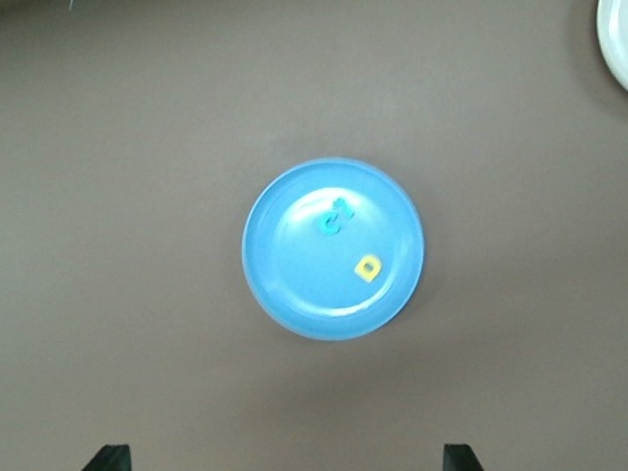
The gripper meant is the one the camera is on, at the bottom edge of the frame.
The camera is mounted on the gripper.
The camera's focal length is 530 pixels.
How far forward must the end effector still travel before its fingertips draw level with the blue plate at pixel column 335, row 233 (cm)? Roughly is fine. Answer: 43 centimeters.
sideways and vertical correction to aim the gripper at the blue plate at pixel column 335, row 233 (cm)? Roughly is fine. Answer: 2 centimeters to the right and 5 centimeters up.
